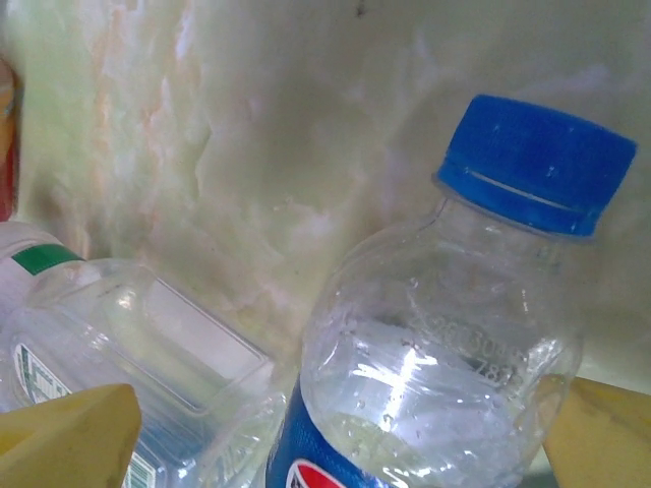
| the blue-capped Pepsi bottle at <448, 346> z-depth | 8.5cm |
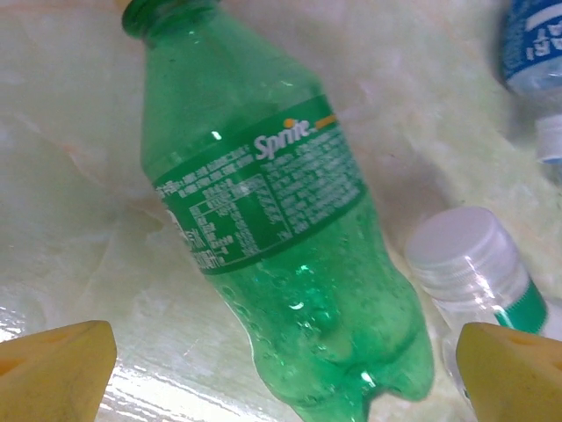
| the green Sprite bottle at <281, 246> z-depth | 9.1cm |
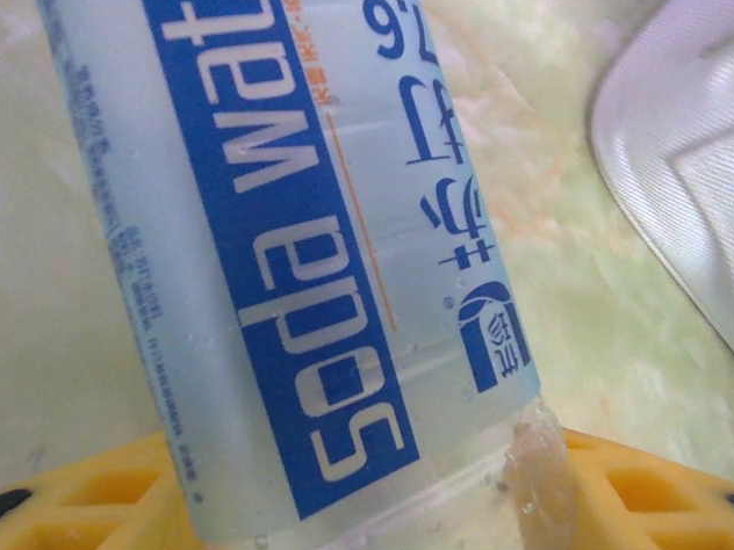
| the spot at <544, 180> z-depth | 16.9cm |
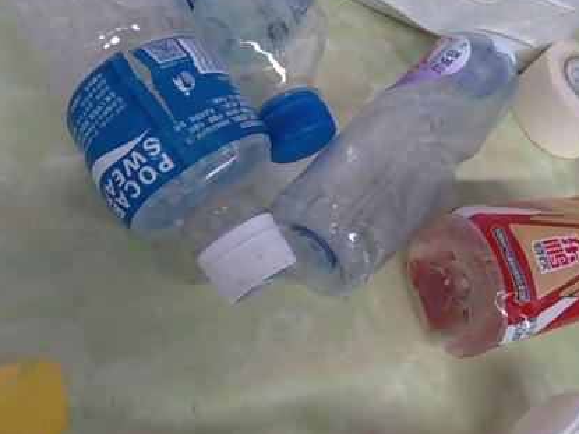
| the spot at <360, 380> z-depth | 23.1cm |
